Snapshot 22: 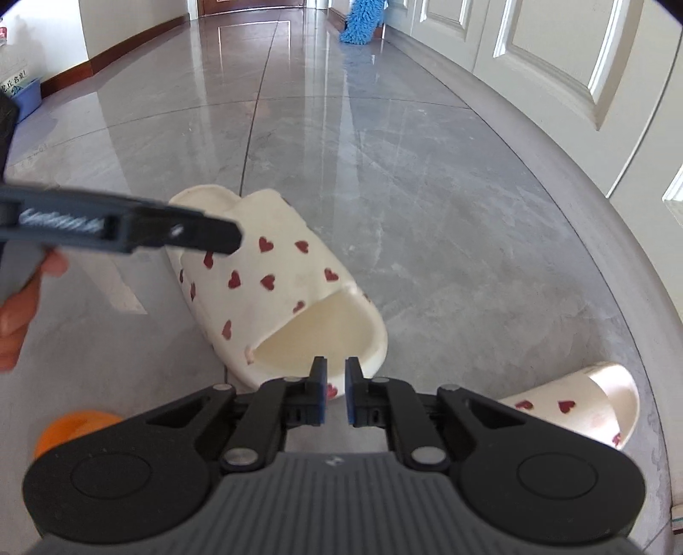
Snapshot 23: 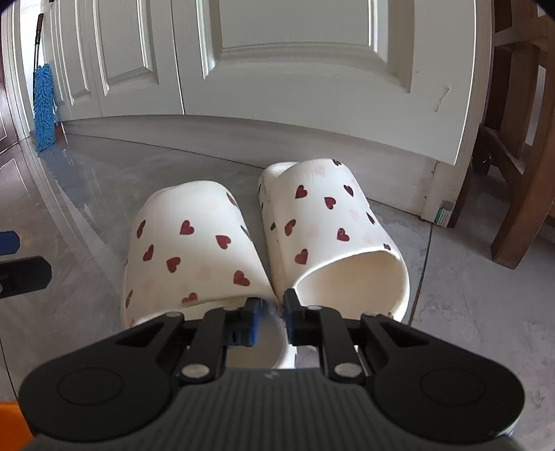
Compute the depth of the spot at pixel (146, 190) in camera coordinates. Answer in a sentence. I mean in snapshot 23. The spot at pixel (146, 190) sits 36.0 centimetres from the camera.
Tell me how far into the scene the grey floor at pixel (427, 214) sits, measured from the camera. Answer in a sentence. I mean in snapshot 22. The depth of the grey floor at pixel (427, 214) is 34.3 centimetres.
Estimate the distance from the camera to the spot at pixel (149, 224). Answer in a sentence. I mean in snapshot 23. In camera coordinates, the spot at pixel (149, 224) has a depth of 14.1 centimetres.
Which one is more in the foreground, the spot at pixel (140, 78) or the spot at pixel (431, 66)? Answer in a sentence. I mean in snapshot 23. The nearer to the camera, of the spot at pixel (140, 78) and the spot at pixel (431, 66), is the spot at pixel (431, 66).
